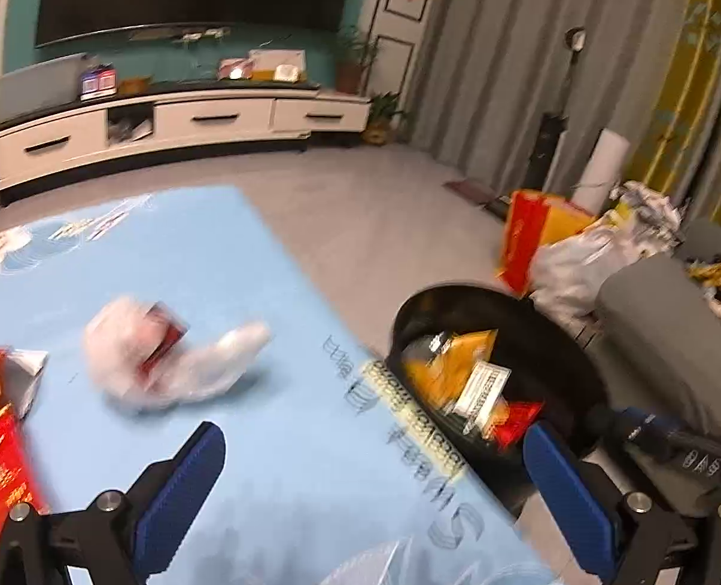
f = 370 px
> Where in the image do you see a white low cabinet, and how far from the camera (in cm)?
172,123, 143.3 centimeters
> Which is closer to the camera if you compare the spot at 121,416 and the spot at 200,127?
The spot at 121,416, by the look of it.
